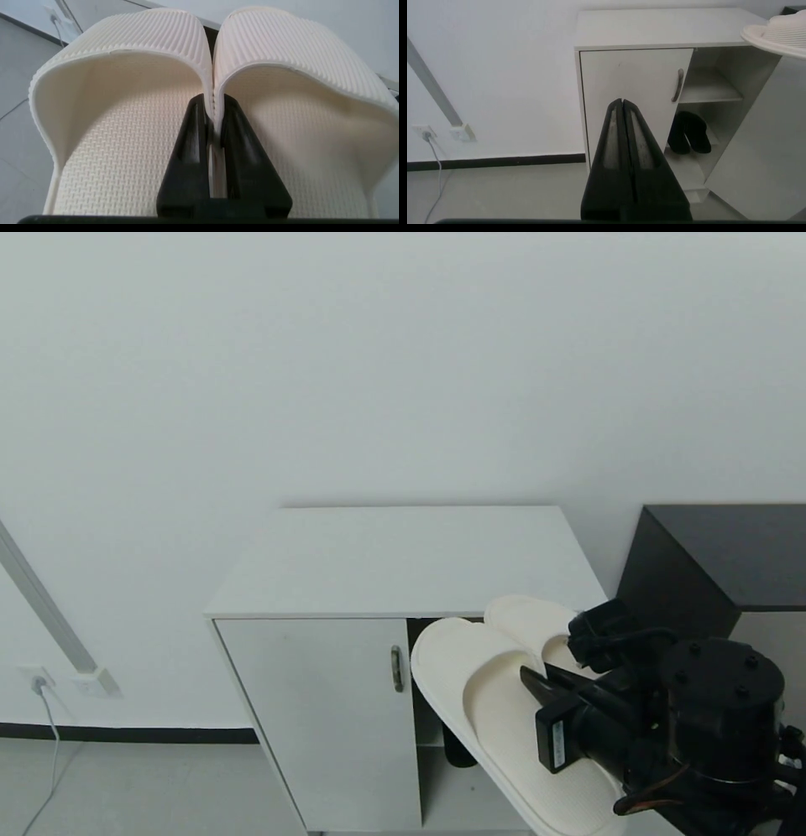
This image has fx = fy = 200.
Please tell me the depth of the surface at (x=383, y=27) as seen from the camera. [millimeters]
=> 306 millimetres
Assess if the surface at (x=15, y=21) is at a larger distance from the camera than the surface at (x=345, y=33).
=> Yes
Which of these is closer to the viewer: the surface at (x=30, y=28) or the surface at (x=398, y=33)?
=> The surface at (x=398, y=33)
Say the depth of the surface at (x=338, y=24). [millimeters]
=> 330 millimetres
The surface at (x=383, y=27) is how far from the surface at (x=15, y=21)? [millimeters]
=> 1232 millimetres
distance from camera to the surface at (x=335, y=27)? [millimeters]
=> 335 millimetres
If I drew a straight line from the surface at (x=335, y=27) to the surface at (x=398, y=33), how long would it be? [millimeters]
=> 82 millimetres
